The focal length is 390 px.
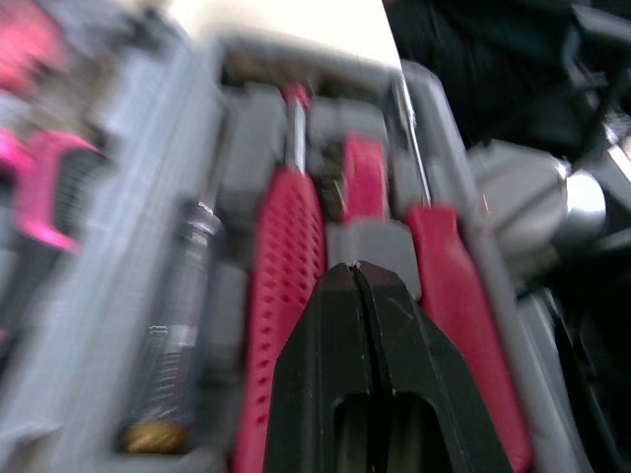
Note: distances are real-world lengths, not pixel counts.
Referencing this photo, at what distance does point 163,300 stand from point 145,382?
0.023 metres

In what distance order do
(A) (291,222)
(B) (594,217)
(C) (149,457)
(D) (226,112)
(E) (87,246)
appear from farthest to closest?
(B) (594,217)
(D) (226,112)
(A) (291,222)
(E) (87,246)
(C) (149,457)

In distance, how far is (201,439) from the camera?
0.095 m

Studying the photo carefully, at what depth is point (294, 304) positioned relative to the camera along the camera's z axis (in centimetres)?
11.5

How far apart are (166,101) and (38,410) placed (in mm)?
119

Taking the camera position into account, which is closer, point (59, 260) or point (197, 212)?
point (59, 260)

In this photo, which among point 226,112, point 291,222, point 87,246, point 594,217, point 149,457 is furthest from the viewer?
point 594,217

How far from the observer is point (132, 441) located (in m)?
0.089

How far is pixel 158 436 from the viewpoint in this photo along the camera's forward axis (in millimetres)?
91

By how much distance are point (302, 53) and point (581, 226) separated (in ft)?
0.710

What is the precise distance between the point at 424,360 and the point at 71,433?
78mm

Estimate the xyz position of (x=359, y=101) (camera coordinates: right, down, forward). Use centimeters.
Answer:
(1.9, -6.7, 18.8)

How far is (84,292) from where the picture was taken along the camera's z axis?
10.1 centimetres

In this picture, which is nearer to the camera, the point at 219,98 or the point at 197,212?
the point at 197,212

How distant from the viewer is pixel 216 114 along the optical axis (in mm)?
165

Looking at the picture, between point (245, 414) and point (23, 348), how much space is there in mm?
55

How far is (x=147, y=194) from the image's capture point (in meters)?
0.127

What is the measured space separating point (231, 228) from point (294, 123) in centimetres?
5.9

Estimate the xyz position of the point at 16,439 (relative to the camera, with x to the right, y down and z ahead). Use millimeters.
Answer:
(-64, 42, 81)

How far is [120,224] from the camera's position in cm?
11.6

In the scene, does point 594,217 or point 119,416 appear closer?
point 119,416

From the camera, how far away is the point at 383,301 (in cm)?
7.0

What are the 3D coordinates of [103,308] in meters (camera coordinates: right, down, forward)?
(-0.056, 0.018, 0.100)
